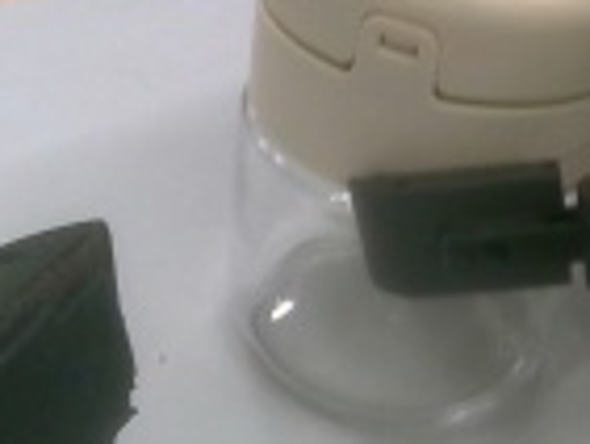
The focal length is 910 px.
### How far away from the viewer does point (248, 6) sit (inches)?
approximately 15.3 in

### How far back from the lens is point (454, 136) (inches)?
approximately 6.3 in

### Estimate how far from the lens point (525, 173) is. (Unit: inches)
approximately 5.9 in

